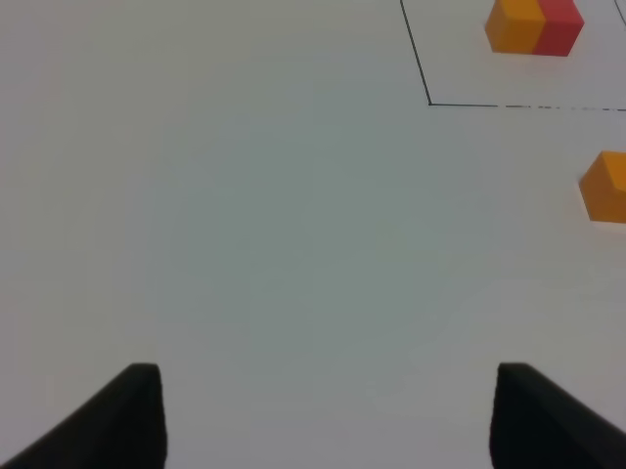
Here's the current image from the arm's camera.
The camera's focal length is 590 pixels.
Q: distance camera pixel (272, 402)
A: I'd say 34.7 cm.
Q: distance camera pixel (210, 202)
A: I'd say 43.4 cm.
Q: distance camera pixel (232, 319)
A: I'd say 37.8 cm.
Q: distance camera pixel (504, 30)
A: I'd say 57.5 cm.
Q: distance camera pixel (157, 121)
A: I'd say 47.9 cm.
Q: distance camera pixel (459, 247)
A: I'd say 43.4 cm.
